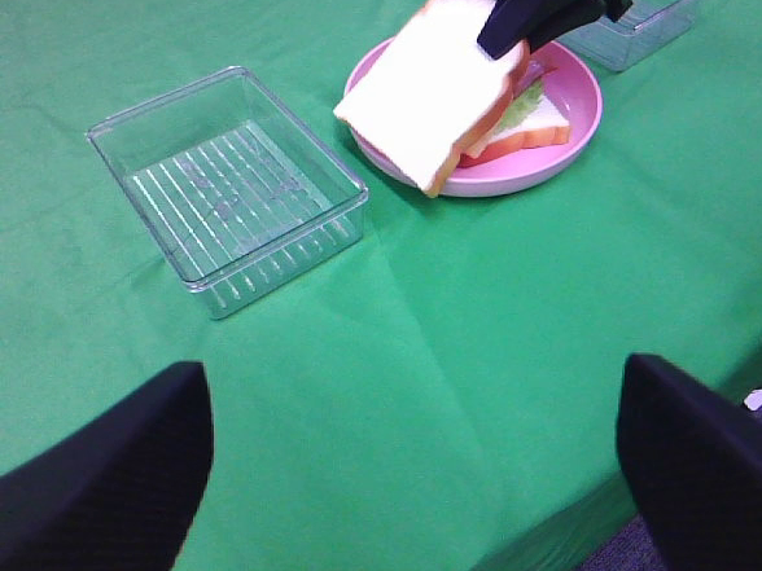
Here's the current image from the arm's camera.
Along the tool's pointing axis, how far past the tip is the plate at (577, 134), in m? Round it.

Approximately 0.40 m.

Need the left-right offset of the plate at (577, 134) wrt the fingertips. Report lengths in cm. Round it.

Right 14 cm.

